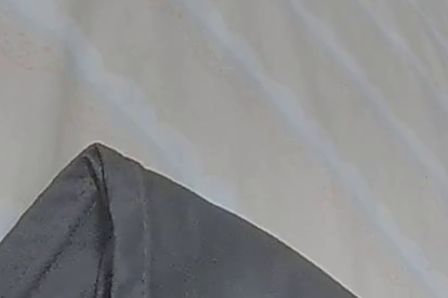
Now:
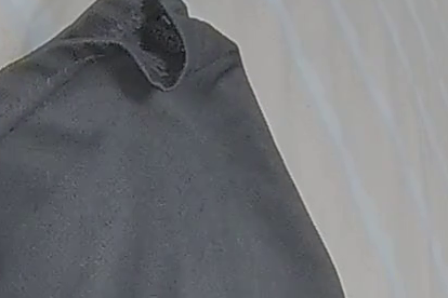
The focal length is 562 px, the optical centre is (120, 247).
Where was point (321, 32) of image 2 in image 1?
out of view
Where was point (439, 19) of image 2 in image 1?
out of view
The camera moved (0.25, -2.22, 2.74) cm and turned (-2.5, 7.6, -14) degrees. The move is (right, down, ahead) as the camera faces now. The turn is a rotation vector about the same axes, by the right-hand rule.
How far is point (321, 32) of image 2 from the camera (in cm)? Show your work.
Same point in image 1: out of view, so can't triangulate
Depth by eye ≈ 30.3 cm
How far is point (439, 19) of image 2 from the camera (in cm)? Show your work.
Same point in image 1: out of view, so can't triangulate
Depth by eye ≈ 47.7 cm
